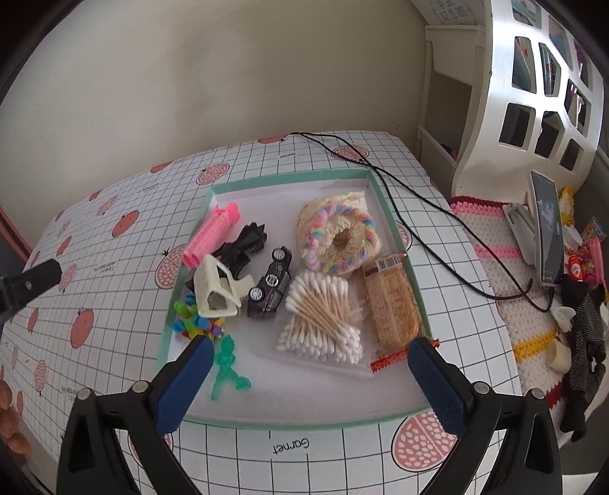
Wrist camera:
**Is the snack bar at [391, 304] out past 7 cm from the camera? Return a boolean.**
True

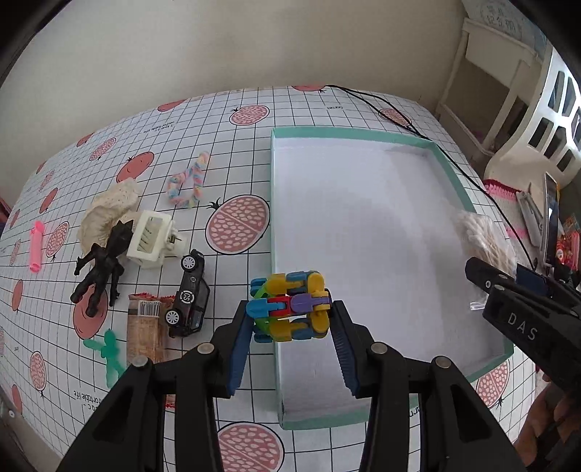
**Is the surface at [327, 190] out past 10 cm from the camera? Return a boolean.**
True

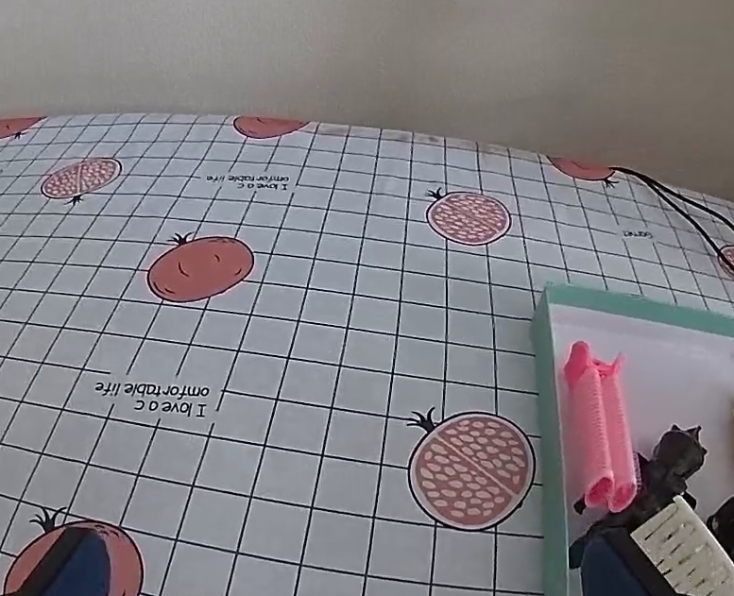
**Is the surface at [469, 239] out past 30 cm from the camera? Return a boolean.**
True

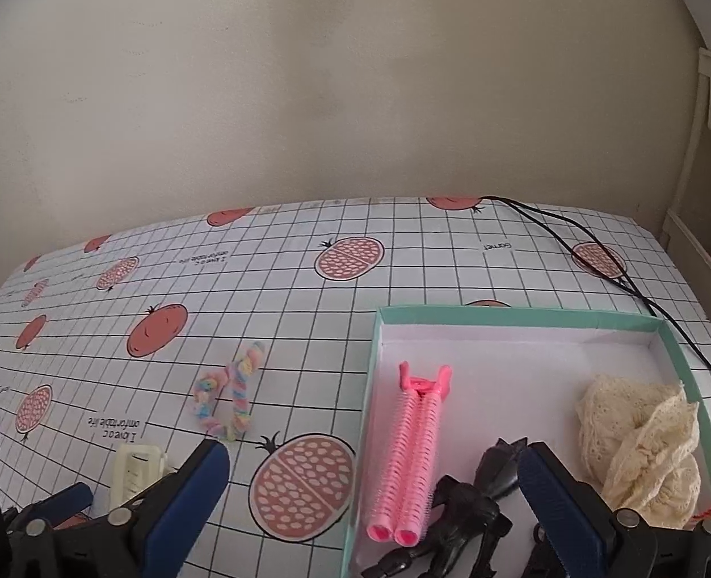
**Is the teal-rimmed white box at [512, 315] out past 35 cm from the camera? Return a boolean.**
False

